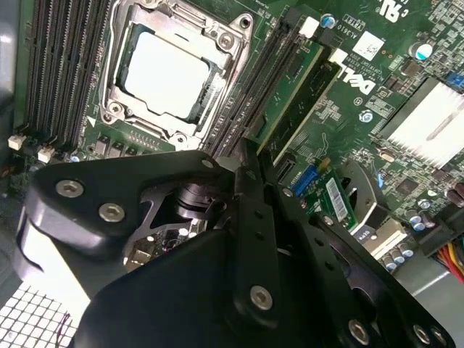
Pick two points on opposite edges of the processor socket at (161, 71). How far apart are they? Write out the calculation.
Actual size ≈ 7.7 cm
Edge pixels: (107, 61), (232, 85)
Size in pixels = √((232 − 107)² + (85 − 61)²) = 127 px
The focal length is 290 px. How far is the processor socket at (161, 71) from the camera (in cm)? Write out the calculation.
Depth = focal length × actual size / size in pixels = 290 × 7.7 / 127 = 17.6 cm
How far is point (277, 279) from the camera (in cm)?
7.2
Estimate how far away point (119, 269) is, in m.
0.07
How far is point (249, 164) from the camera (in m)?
0.14
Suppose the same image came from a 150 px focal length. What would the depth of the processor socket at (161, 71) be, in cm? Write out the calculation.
Depth = focal length × actual size / size in pixels = 150 × 7.7 / 127 = 9.1 cm
